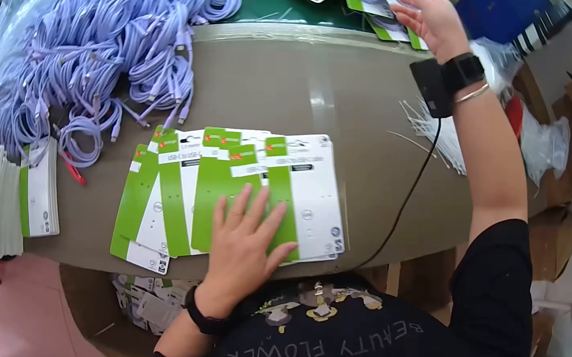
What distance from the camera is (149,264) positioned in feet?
0.996

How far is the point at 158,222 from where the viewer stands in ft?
1.035

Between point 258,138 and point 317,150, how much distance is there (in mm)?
90

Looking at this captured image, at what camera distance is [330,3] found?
17.07 inches

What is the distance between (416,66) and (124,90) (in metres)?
0.436

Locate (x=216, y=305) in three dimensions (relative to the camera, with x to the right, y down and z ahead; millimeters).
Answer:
(-82, 156, 264)

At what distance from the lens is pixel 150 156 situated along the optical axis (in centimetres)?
32.8

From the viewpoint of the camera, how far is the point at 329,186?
1.198 feet

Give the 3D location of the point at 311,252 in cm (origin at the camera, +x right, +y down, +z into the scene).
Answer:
(3.7, 10.6, 34.0)

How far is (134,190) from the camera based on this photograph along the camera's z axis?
0.317 m

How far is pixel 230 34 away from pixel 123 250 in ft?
1.370

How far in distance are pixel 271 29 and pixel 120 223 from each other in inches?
17.04

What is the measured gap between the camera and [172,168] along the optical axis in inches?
13.04

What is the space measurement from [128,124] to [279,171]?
261mm

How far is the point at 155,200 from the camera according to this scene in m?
0.320

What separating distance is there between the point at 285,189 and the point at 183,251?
0.170 m

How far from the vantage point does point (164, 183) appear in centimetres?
32.7

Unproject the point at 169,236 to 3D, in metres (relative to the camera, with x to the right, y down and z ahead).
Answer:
(-0.164, 0.084, 0.315)
